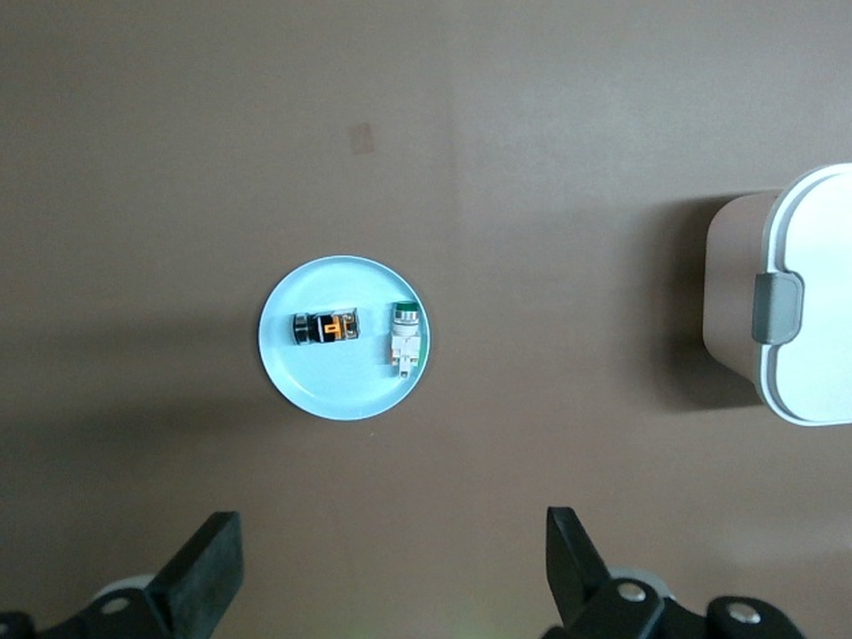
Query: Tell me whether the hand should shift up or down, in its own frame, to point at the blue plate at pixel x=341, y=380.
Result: down
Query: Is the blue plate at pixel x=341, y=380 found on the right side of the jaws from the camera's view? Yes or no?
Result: no
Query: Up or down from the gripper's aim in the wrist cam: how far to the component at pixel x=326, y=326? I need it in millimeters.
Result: up by 27 mm
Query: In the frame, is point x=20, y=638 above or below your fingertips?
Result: below
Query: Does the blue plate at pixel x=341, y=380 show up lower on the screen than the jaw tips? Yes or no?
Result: no
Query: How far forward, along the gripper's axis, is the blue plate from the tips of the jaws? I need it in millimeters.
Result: ~422 mm
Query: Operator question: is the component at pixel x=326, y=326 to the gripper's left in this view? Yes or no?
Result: yes
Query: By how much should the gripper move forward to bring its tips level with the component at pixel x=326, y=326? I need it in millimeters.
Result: ~384 mm
